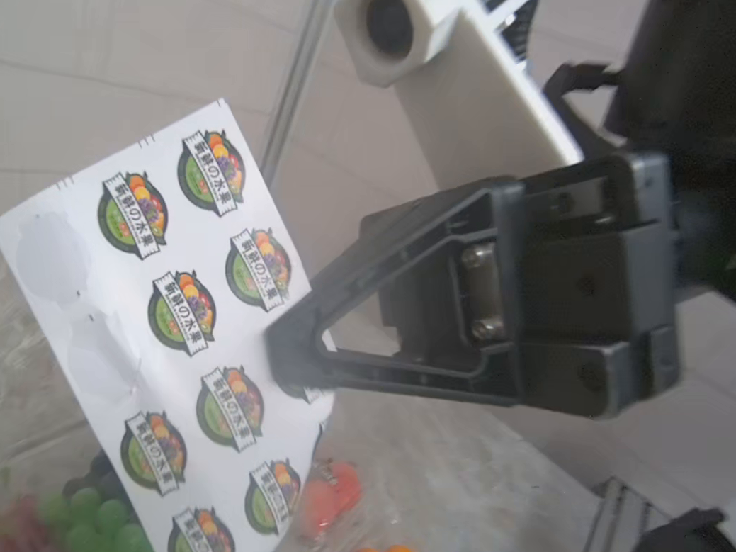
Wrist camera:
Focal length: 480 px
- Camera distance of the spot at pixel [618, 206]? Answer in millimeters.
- Its depth is about 156 millimeters.
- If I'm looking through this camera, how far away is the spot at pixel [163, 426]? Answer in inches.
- Roughly 5.0 inches.
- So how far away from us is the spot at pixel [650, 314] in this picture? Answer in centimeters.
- Looks like 15.2 centimeters.
